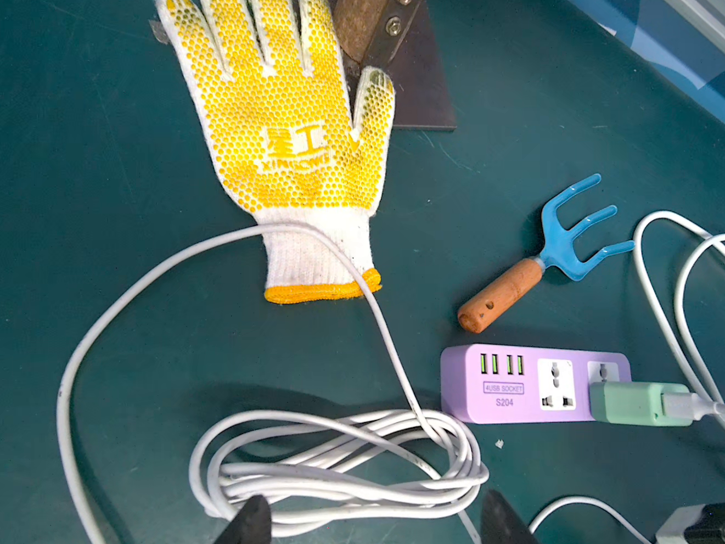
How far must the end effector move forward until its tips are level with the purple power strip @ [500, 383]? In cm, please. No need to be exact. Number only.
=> 13
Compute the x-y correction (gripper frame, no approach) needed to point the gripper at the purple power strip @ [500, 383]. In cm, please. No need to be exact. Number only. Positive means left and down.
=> [-8, 7]
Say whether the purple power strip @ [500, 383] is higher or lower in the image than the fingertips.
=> higher
